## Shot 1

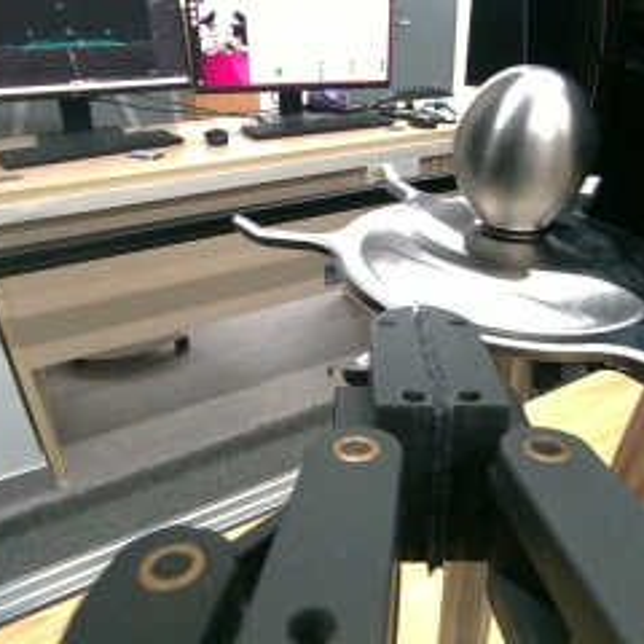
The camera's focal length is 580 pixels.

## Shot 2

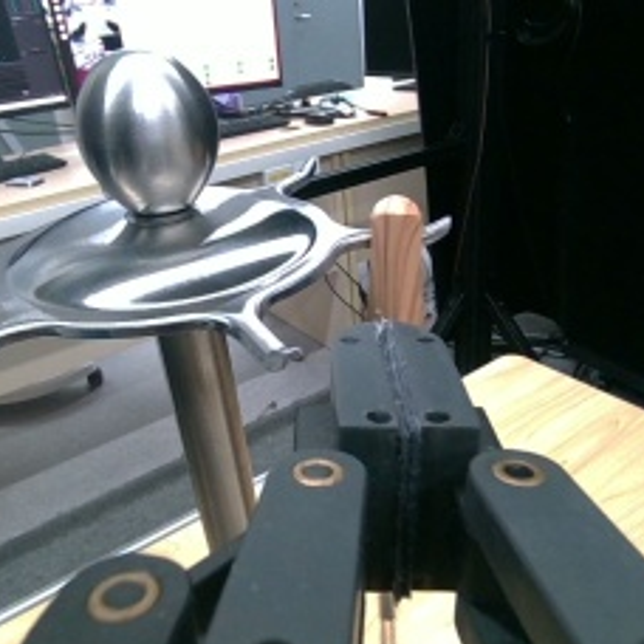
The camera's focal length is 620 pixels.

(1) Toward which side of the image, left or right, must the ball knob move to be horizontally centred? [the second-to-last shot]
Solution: Left.
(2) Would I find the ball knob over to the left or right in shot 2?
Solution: Left.
